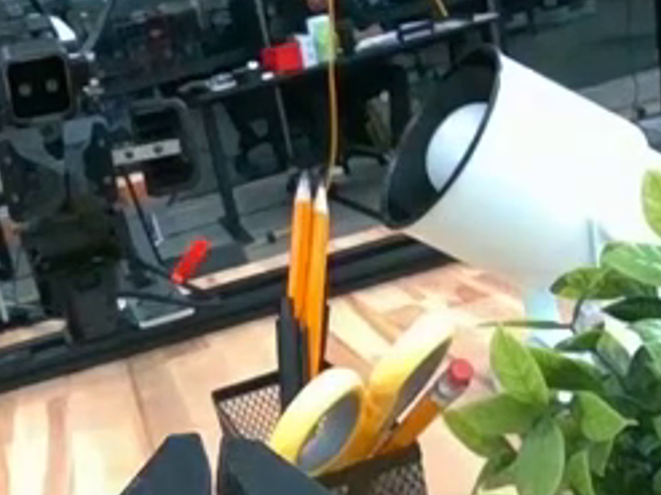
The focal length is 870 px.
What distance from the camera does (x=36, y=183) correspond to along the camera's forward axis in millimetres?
563

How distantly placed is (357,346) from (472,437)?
385 mm

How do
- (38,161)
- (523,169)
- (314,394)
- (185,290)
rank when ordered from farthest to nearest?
(185,290), (38,161), (523,169), (314,394)

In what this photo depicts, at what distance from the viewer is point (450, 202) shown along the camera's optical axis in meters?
0.469

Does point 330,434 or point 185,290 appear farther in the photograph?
point 185,290

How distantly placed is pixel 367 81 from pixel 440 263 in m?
3.926

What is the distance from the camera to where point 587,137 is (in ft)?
1.587

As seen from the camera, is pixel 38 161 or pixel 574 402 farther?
pixel 38 161

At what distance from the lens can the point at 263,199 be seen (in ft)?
15.203

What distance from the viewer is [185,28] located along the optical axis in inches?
177.64

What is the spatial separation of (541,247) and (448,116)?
0.102 metres

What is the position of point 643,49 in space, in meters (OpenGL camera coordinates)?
(1.518, 0.974, -4.891)

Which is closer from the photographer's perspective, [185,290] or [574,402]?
[574,402]

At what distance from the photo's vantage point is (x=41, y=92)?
589mm

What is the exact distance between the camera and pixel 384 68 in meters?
4.671

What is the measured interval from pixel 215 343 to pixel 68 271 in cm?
14.2

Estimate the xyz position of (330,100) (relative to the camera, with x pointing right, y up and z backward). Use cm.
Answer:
(-2.4, 71.2, -443.4)

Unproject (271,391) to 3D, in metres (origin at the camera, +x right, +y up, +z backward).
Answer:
(-0.026, -0.062, -0.373)

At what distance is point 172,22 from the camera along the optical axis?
14.760ft

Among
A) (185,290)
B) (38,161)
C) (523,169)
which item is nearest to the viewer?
(523,169)

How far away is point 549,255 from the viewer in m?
0.489

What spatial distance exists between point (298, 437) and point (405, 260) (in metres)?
0.573

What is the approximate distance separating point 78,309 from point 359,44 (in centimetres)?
397.5
